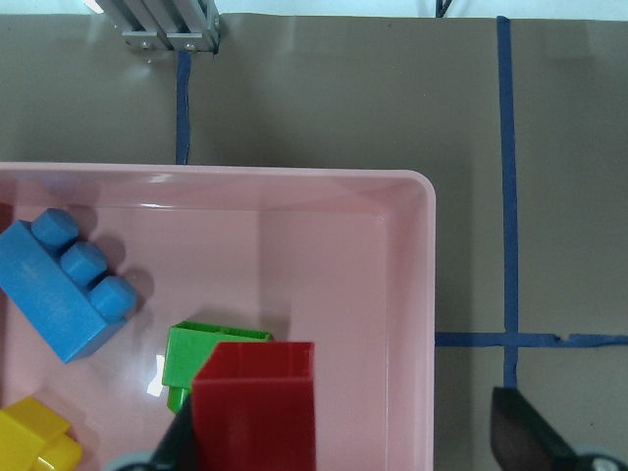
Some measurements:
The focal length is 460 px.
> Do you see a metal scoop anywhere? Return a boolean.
false
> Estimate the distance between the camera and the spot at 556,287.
32.9 centimeters
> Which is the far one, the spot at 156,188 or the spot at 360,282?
the spot at 360,282
